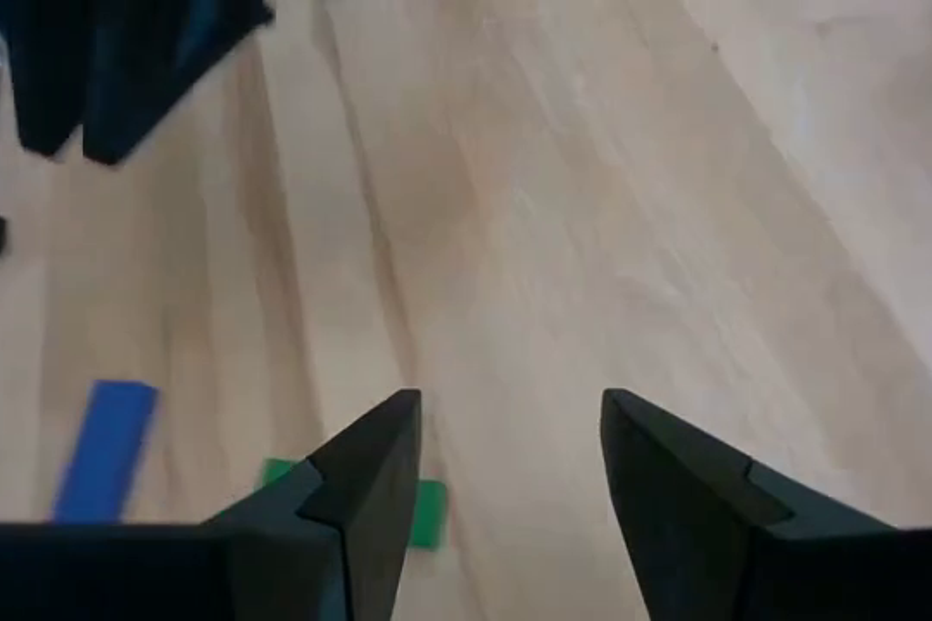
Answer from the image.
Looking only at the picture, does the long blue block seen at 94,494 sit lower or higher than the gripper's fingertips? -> In the picture, the long blue block seen at 94,494 appears lower than the gripper's fingertips.
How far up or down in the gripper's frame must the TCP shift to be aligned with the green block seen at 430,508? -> It's 8.6 cm down in the gripper's frame.
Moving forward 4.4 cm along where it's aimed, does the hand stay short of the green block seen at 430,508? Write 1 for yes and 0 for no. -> 1
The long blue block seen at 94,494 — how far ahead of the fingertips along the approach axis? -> 9.7 cm more.
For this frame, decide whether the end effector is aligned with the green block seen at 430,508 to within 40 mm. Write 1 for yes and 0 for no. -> 0
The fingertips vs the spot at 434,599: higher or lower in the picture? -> The fingertips are higher in the picture.
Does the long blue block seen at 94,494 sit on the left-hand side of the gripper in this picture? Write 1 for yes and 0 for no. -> 1
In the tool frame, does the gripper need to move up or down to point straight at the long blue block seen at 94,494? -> Move the gripper down.
